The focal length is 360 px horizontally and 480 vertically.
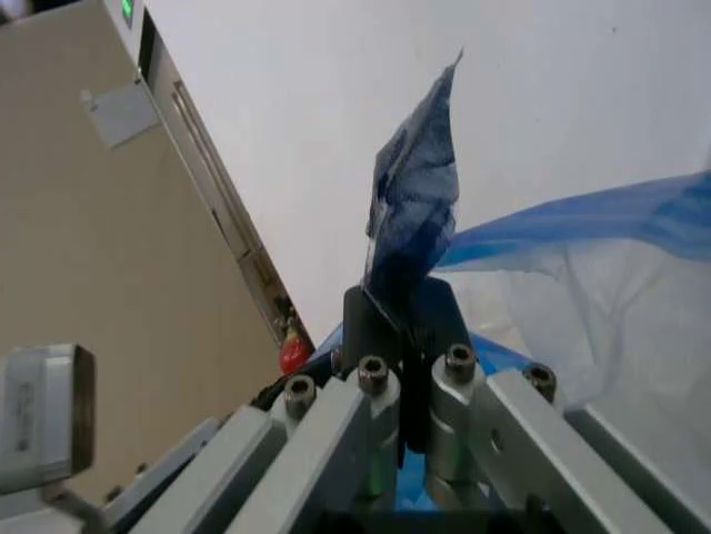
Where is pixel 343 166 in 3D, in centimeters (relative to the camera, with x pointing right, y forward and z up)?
(-1.2, 53.6, 11.3)

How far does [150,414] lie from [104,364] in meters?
0.289

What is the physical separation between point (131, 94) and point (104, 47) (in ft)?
0.699

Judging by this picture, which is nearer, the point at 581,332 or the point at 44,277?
the point at 581,332

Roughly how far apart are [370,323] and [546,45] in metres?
0.308

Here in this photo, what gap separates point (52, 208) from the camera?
1.685 m

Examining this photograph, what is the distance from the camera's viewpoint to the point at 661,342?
0.330 m

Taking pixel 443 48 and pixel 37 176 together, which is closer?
pixel 443 48

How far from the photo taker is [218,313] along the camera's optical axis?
2.145 meters

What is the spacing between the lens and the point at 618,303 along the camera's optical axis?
34.8 cm

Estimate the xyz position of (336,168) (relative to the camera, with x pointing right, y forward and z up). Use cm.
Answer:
(-2.4, 54.8, 11.3)

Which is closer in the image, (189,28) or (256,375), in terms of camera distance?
(189,28)

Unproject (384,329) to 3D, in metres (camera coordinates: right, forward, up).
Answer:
(0.010, 0.107, -0.014)

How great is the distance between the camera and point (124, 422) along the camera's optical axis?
5.816 ft

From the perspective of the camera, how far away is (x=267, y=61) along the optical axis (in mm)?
552

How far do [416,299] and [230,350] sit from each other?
2211mm

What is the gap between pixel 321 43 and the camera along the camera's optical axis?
0.475 meters

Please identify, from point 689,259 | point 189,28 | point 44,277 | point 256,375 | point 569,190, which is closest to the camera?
point 689,259

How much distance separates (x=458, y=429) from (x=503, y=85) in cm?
33.1

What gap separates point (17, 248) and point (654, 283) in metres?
2.166

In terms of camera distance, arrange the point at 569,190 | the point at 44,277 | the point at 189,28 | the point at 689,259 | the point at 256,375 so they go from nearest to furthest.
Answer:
the point at 689,259
the point at 569,190
the point at 189,28
the point at 44,277
the point at 256,375

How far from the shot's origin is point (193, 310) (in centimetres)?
205.3

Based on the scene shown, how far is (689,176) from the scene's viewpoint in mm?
284
